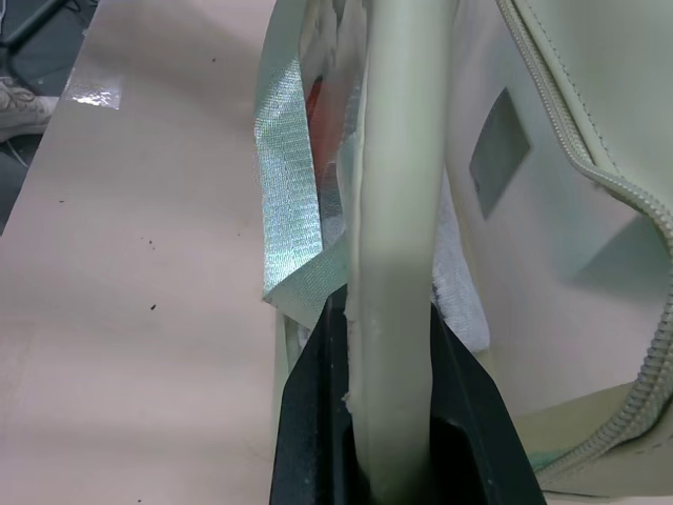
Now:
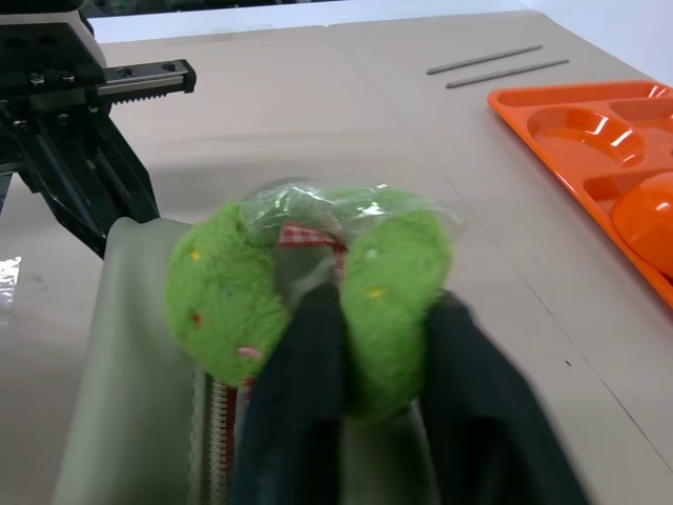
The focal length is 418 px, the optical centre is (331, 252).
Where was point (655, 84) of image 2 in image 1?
out of view
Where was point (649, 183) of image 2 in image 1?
out of view
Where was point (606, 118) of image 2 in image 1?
out of view
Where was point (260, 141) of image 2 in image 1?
out of view
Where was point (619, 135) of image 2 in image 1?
out of view
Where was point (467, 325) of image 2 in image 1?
on the gripper
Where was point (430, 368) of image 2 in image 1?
on the gripper
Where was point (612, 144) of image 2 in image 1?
out of view
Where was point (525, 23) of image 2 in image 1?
out of view
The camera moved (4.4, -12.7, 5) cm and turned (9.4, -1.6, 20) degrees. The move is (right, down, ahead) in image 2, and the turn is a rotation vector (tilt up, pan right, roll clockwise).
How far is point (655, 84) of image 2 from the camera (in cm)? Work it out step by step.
In image 1: out of view, so can't triangulate
Depth by eye ≈ 47.6 cm
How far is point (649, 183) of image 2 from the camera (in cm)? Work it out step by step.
In image 1: out of view, so can't triangulate
Depth by eye ≈ 31.6 cm
